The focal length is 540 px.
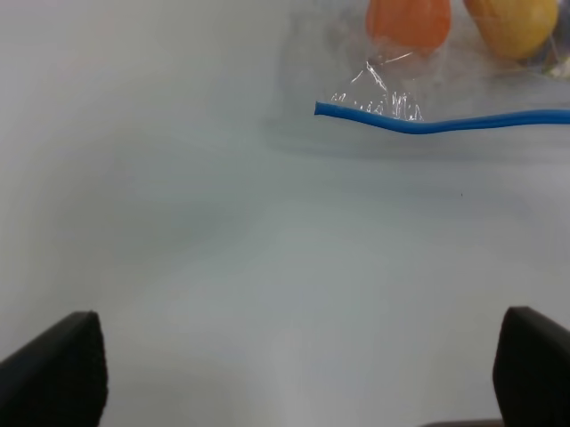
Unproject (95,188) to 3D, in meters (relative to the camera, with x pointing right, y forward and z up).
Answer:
(-0.167, 0.468, 0.025)

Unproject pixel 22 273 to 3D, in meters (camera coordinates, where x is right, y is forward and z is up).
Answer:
(-0.205, 0.419, -0.044)

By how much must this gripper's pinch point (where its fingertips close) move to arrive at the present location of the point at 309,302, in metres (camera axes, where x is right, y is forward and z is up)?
(0.012, 0.292, -0.036)

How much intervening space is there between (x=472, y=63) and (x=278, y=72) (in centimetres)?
18.7

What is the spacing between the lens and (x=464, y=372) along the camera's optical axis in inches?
15.32

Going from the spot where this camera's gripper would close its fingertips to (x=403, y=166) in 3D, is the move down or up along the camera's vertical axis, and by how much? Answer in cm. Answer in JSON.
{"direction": "up", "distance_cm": 7.6}

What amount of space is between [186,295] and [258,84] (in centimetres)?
23.4

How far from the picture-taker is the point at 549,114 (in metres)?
0.49

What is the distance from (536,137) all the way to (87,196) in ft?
1.35

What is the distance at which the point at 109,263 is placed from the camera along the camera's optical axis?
16.82 inches

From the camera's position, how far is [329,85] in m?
0.54

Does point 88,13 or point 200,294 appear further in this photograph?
point 88,13

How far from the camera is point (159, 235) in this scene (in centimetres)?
44.4

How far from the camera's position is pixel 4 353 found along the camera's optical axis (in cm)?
38.3

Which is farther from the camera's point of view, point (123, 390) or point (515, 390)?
point (123, 390)

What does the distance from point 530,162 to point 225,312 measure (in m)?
0.31

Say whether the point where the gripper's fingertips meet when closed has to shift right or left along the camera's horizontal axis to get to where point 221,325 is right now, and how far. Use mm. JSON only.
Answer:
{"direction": "left", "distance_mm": 54}

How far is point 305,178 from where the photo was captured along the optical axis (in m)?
0.48

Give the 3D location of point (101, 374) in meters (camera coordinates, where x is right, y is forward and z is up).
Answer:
(-0.042, 0.123, -0.035)

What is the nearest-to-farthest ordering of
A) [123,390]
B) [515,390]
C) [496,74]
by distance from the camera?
[515,390], [123,390], [496,74]

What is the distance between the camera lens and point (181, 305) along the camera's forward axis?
40.9 cm

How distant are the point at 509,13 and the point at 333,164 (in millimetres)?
201

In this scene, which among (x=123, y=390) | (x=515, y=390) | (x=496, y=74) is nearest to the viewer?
(x=515, y=390)

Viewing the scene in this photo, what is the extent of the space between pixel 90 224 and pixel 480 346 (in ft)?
1.05

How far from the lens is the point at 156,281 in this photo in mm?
420

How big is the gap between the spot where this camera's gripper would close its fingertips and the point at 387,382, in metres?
0.28
